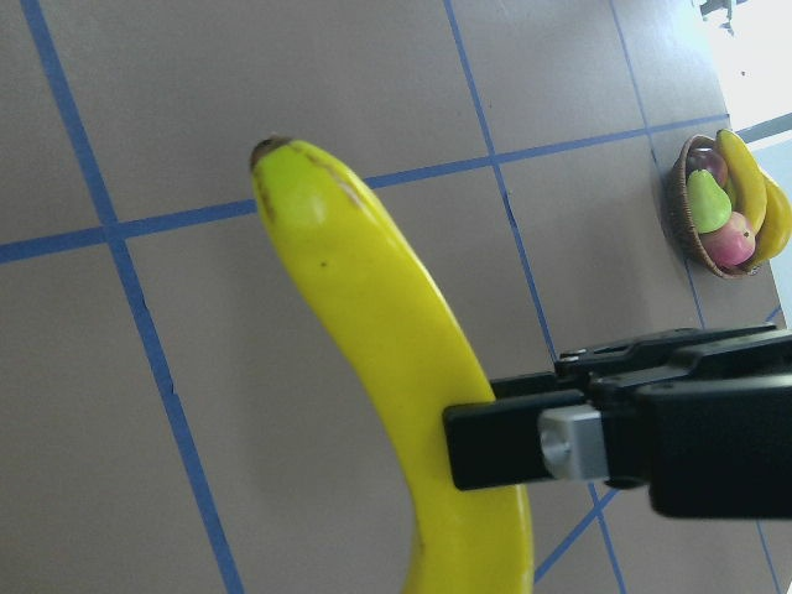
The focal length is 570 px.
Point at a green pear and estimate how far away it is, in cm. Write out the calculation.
Position in the image: (710, 204)
Endpoints: (701, 170), (716, 229)
Size in the image = √((716 − 701)² + (229 − 170)²) = 61 px
Physical size ≈ 8.8 cm
Distance = focal length × physical size ÷ size in the image = 570 × 8.8 ÷ 61 = 82.2 cm
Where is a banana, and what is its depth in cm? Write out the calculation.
Position in the image: (744, 167)
Endpoints: (729, 130), (760, 226)
Size in the image = √((760 − 729)² + (226 − 130)²) = 101 px
Physical size ≈ 15.5 cm
Distance = focal length × physical size ÷ size in the image = 570 × 15.5 ÷ 101 = 87.5 cm
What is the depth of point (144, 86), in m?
0.373
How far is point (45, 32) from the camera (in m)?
0.338
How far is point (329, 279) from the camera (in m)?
0.155
